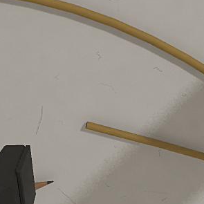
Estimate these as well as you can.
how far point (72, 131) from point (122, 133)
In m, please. 0.036
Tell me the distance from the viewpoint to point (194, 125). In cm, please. 24.7
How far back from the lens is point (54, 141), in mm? 247
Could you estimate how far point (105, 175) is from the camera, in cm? 25.9
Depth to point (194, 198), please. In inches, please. 10.6
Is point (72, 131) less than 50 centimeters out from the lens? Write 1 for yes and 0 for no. 1
